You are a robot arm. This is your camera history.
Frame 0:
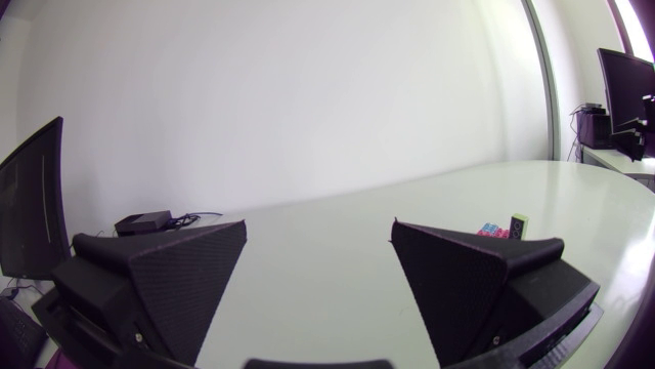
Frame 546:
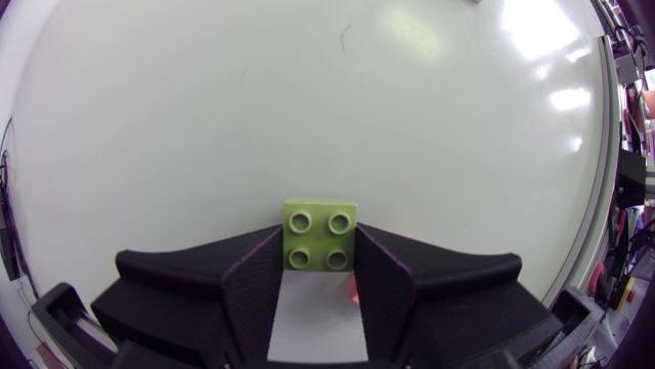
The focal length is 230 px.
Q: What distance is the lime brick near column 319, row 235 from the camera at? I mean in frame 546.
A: Approx. 10.5 cm
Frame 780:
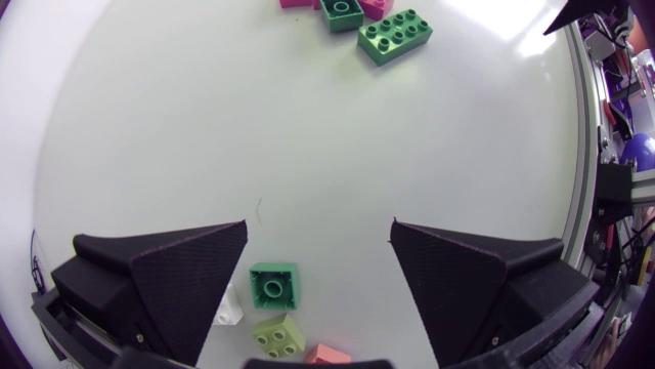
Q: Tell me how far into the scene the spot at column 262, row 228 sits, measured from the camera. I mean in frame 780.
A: Approx. 17.2 cm
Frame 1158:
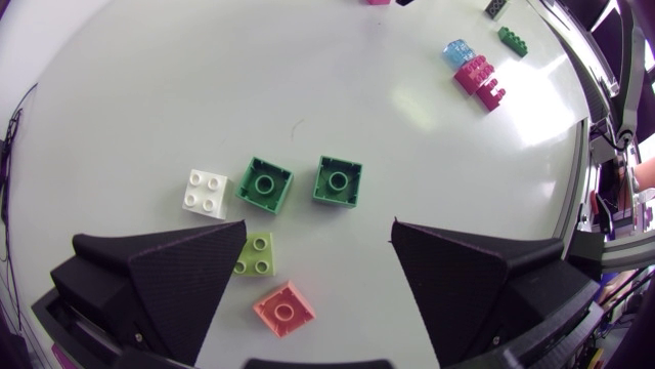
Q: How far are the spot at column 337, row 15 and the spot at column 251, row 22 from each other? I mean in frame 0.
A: Approx. 30.4 cm
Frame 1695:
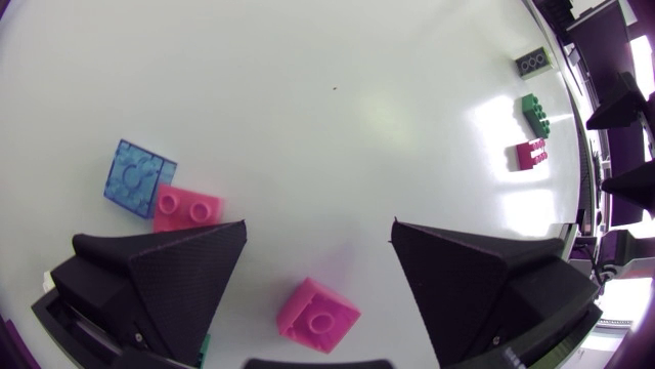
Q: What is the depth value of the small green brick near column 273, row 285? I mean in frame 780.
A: Approx. 15.4 cm
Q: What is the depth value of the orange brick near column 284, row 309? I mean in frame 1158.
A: Approx. 13.9 cm
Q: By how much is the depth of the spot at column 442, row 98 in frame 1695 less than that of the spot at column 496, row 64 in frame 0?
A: 60.7 cm
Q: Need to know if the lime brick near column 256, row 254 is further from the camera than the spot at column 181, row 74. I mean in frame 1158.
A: No
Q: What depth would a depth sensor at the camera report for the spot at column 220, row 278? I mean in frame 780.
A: Approx. 8.4 cm
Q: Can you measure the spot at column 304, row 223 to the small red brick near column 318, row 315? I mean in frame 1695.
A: Approx. 5.0 cm
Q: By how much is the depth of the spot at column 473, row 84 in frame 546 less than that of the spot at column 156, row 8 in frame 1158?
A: 12.0 cm
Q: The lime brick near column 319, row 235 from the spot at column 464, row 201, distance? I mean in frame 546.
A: Approx. 9.3 cm
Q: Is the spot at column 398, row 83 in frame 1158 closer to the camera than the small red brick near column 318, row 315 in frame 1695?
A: No
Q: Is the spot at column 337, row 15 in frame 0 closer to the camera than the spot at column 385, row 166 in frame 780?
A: No
